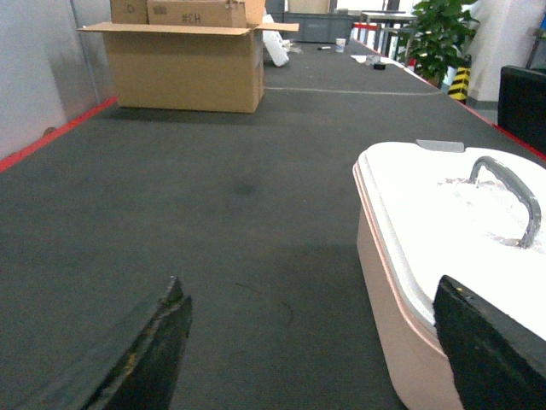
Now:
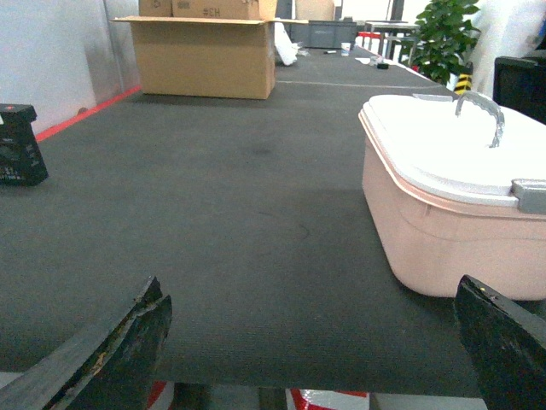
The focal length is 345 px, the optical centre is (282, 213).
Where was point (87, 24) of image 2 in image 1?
[51, 33]
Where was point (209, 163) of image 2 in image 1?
[183, 207]
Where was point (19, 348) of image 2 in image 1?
out of view
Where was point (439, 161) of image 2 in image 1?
hidden
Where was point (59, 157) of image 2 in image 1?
[11, 200]
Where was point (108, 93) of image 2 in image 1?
[81, 107]
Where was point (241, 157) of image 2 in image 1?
[220, 197]
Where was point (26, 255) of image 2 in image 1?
out of view
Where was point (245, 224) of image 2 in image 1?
[218, 302]
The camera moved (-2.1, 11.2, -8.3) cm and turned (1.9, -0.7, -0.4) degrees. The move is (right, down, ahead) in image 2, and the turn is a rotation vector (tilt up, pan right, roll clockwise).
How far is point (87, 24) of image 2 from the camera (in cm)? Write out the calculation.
Same point in image 1: (51, 33)
Lens distortion: small
With the camera's turn undone = (51, 33) rotated by (-1.9, 0.7, 0.4) degrees = (62, 47)
Disparity in x = 62 - 87 = -25 px
Pixels from centre = 62 - 282 = -220 px
Depth = (focal length * move right - pixels from centre * move ahead) / disparity = (345 * (-2.1) - (-220) * (-8.3)) / (-25) = (-724.5 - 1826) / (-25) = -2550.5 / (-25) = 102.0 cm
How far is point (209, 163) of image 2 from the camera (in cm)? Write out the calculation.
Same point in image 1: (183, 207)
Lens distortion: small
With the camera's turn undone = (183, 207) rotated by (-1.9, 0.7, 0.4) degrees = (188, 218)
Disparity in y = 218 - 163 = 55 px
Pixels from centre = 218 - 213 = 5 px
Depth = (focal length * move down - pixels from centre * move ahead) / disparity = (345 * 11.2 - 5 * (-8.3)) / 55 = (3864 - (-41.5)) / 55 = 3905.5 / 55 = 71.0 cm
